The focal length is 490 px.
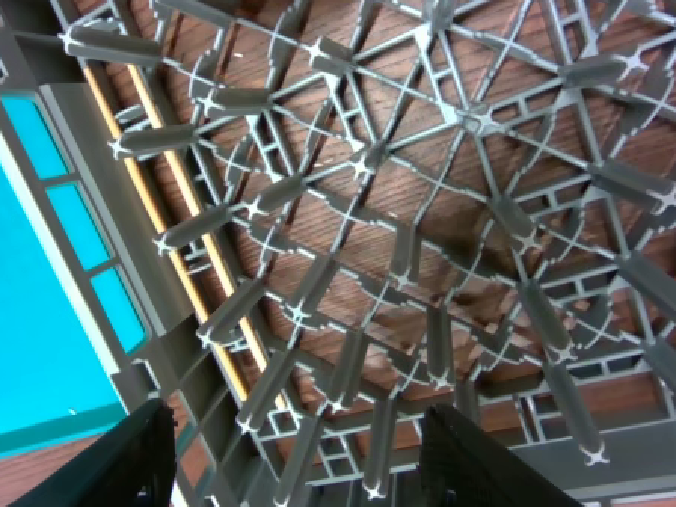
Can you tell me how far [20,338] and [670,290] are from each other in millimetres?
440

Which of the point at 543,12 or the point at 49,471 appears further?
the point at 49,471

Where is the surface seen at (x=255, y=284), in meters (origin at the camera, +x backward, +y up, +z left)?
(-0.313, -0.020, 0.053)

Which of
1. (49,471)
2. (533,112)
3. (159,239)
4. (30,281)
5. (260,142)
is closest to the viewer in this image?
(159,239)

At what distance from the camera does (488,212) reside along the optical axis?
0.951 ft

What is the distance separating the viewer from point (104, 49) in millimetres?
231

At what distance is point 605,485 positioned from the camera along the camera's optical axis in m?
0.269

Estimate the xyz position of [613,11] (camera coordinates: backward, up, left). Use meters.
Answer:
(-0.236, 0.113, -0.127)

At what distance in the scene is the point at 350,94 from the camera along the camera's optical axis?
28.0cm

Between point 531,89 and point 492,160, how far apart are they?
41 millimetres

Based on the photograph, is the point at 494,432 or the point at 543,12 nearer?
the point at 543,12

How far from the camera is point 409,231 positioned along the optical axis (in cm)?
28.0

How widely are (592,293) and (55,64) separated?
1.109 feet

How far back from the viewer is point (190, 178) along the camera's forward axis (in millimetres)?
301

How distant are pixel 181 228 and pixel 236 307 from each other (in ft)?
0.186

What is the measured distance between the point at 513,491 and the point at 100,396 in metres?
0.395

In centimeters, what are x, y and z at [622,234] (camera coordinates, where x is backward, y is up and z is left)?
(-27.7, 1.0, -15.3)

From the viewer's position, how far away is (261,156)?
0.298 m

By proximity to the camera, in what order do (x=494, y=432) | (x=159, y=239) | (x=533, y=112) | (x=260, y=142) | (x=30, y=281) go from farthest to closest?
(x=30, y=281) → (x=494, y=432) → (x=260, y=142) → (x=533, y=112) → (x=159, y=239)

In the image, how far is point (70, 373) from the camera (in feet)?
1.254

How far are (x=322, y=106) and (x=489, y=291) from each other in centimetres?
15.0

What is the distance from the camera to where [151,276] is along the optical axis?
29.3cm

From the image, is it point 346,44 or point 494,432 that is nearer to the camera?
point 346,44
